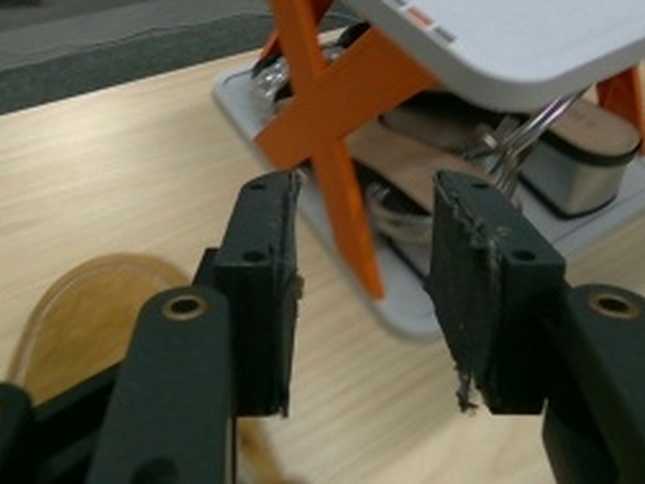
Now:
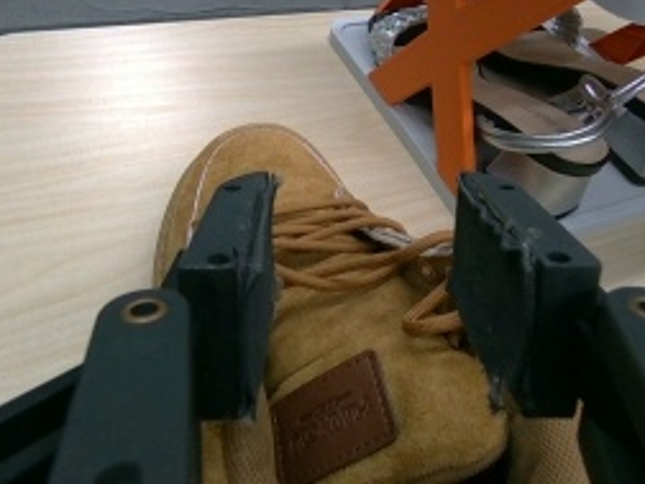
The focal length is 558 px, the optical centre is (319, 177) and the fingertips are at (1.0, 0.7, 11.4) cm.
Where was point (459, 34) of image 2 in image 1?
[325, 108]
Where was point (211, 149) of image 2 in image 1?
[47, 300]
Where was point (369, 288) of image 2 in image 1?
out of view
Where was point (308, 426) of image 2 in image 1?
out of view
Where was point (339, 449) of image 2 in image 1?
out of view
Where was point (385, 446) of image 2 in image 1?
out of view
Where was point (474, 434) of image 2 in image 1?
out of view
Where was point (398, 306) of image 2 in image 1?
out of view
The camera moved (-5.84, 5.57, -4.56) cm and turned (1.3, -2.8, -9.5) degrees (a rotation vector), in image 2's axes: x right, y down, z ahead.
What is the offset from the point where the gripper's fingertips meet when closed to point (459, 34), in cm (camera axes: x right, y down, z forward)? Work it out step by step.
In image 1: (325, 108)
Lens distortion: small
Without the rotation = (325, 108) rotated by (-1.3, 2.8, 9.5) degrees = (362, 125)
Parallax in x = 362 - 459 = -97 px
Pixels from centre = 362 - 319 = 43 px
Depth = (focal length * move right - pixels from centre * move ahead) / parallax = (558 * (-5.84) - 43 * (-4.56)) / (-97) = (-3258.72 - (-196.08)) / (-97) = -3062.64 / (-97) = 31.6 cm
Right of the camera = (x - centre x) * depth / focal length = (459 - 319) * 31.6 / 558 = 7.9 cm
Down from the camera = (y - centre y) * depth / focal length = (34 - 177) * 31.6 / 558 = -8.1 cm
From the fingertips = (right, down, depth) - fingertips = (7.9, -8.1, 31.6) - (1.0, 0.7, 11.4) = (6.9, -8.8, 20.2) cm
Is that point where the fingertips would close? no
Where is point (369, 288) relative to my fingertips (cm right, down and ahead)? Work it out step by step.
In image 1: out of view, so can't triangulate
Depth: about 19.6 cm
Right of the camera = (x - centre x) * depth / focal length = (369 - 319) * 19.6 / 558 = 1.8 cm
Down from the camera = (y - centre y) * depth / focal length = (288 - 177) * 19.6 / 558 = 3.9 cm
From the fingertips = (right, down, depth) - fingertips = (1.8, 3.9, 19.6) - (1.0, 0.7, 11.4) = (0.8, 3.2, 8.2) cm
Is that point where the fingertips would close? no
